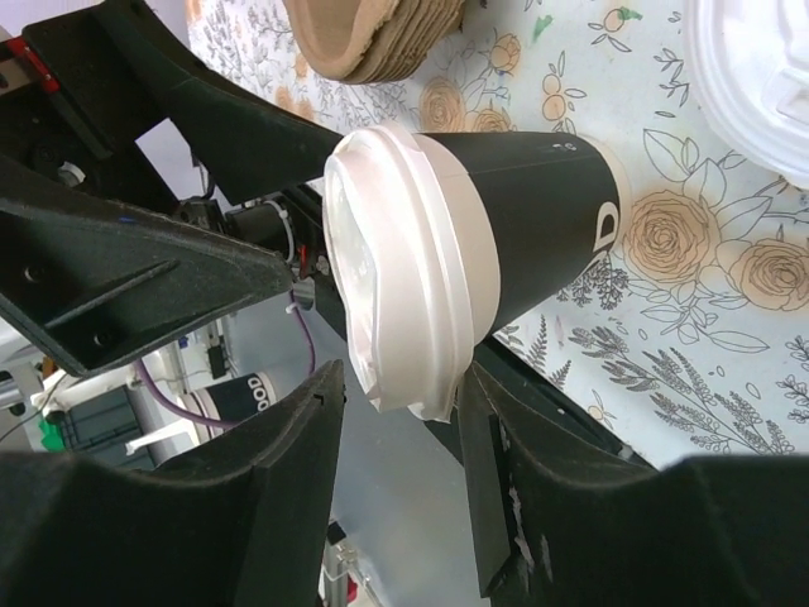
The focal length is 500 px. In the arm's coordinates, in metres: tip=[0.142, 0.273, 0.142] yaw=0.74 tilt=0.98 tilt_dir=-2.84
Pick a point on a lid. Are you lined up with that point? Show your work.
Lid: pixel (413, 331)
Spot straight below the gripper: (400, 372)
Gap right in the image: about 0.007 m
Gap up in the image: about 0.018 m
Image right, in the arm's axes = (cos(yaw), sin(yaw)) = (cos(0.74), sin(0.74)) = (0.738, 0.674)
Image up, in the arm's axes = (-sin(yaw), cos(yaw)) = (-0.674, 0.738)
Move = gap right * image right + gap up * image up = 0.007 * (0.738, 0.674) + 0.018 * (-0.674, 0.738) = (-0.007, 0.018) m
New position = tip + move = (0.142, 0.273) + (-0.007, 0.018) = (0.135, 0.291) m
Distance to move = sqrt((-0.007)^2 + 0.018^2) = 0.019 m
Lined up (within 0.02 m)? 0.019 < 0.02, so yes
